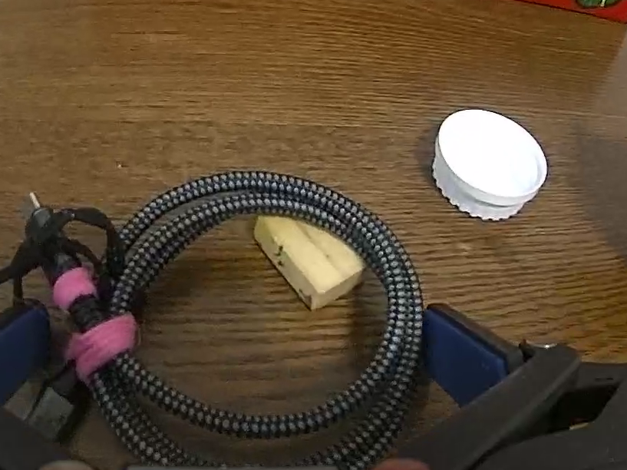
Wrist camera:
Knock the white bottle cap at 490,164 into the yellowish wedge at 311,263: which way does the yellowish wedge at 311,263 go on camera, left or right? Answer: Left.
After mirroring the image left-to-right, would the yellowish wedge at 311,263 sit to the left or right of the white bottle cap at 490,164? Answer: Right.
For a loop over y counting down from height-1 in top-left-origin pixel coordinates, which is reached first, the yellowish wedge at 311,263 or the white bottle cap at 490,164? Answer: The yellowish wedge.
